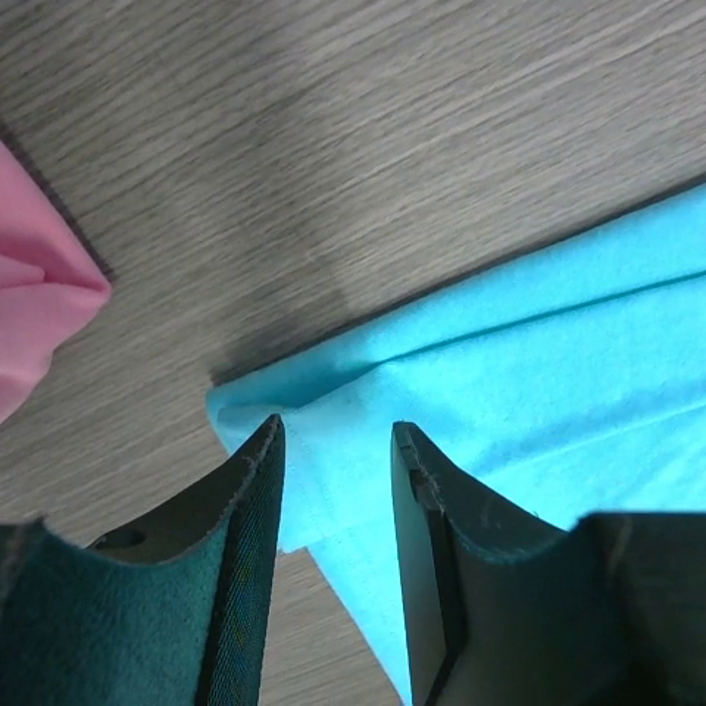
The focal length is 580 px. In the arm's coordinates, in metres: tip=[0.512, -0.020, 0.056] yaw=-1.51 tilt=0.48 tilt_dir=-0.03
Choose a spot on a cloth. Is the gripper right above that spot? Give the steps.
Cloth: at (633, 366)
Where the gripper would land: (337, 376)
Gap right in the picture ≈ 0.098 m
Gap up in the picture ≈ -0.002 m
Picture right, in the arm's axes = (cos(yaw), sin(yaw)) = (cos(-1.51), sin(-1.51)) = (0.061, -0.998)
Picture up, in the arm's axes = (-sin(yaw), cos(yaw)) = (0.998, 0.061)
Move = gap right × picture right + gap up × picture up = 0.098 × (0.061, -0.998) + (-0.002) × (0.998, 0.061) = (0.004, -0.098) m
New position = tip + move = (0.512, -0.020) + (0.004, -0.098) = (0.516, -0.118) m
Length of the move = √(0.004² + (-0.098)²) = 0.098 m
Lined up (within 0.02 m)? 0.098 ≥ 0.02, so no
